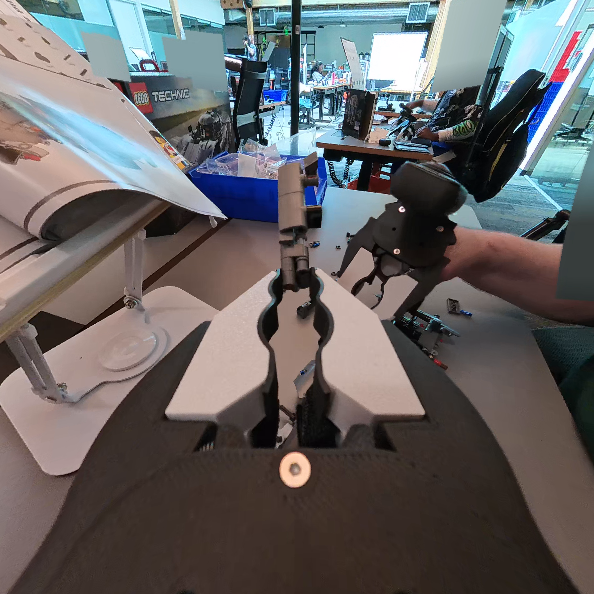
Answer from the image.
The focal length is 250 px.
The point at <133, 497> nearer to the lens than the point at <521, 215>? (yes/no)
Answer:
yes
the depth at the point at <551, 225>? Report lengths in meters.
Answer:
approximately 0.538 m
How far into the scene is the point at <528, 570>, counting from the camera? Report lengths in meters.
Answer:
approximately 0.039 m
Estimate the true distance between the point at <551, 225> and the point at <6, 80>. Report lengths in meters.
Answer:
approximately 0.847 m
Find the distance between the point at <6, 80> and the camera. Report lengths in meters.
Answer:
approximately 0.190 m
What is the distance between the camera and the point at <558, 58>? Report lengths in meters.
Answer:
approximately 3.220 m
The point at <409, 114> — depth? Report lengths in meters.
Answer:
approximately 2.116 m
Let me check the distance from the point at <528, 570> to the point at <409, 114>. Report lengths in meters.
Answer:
approximately 2.774 m
